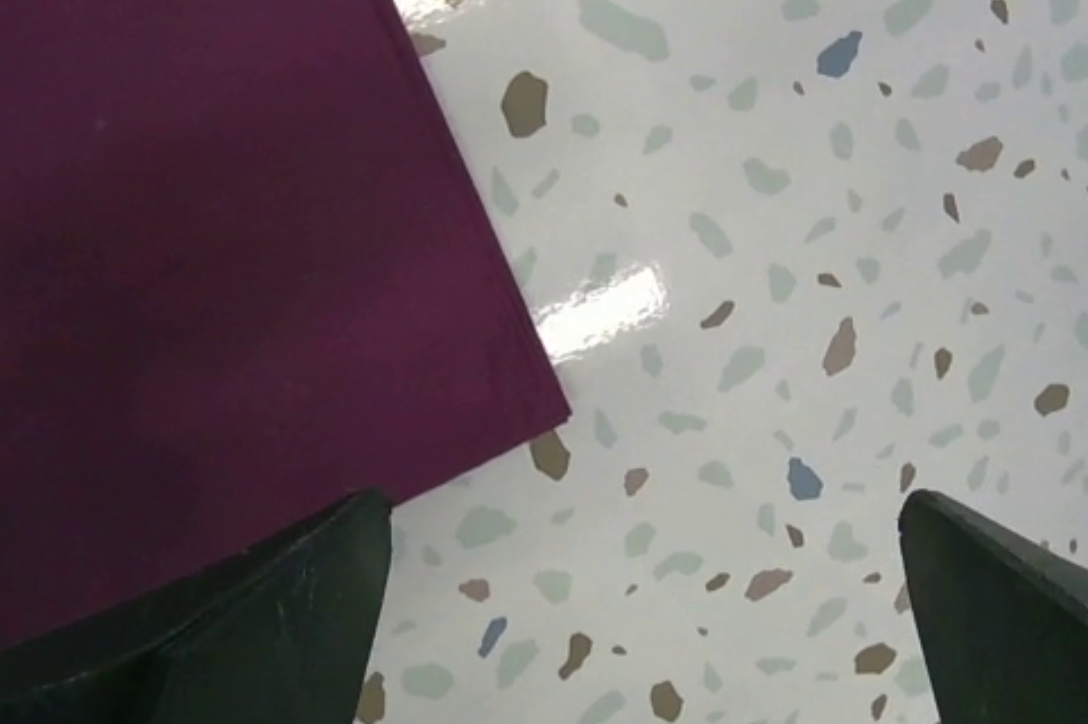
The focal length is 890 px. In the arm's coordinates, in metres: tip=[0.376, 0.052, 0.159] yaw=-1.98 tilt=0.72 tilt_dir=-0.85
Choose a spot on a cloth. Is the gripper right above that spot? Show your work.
Cloth: at (216, 302)
Spot straight below the gripper: (488, 361)
Offset right in the image ≈ -0.077 m
Offset up in the image ≈ 0.022 m
Image right, in the arm's axes = (cos(yaw), sin(yaw)) = (cos(-1.98), sin(-1.98)) = (-0.398, -0.917)
Image up, in the arm's axes = (-sin(yaw), cos(yaw)) = (0.917, -0.398)
Move = offset right × image right + offset up × image up = -0.077 × (-0.398, -0.917) + 0.022 × (0.917, -0.398) = (0.051, 0.062) m
New position = tip + move = (0.376, 0.052) + (0.051, 0.062) = (0.427, 0.114) m
Distance to move = √(0.051² + 0.062²) = 0.080 m
Lined up (within 0.02 m)? 0.080 ≥ 0.02, so no
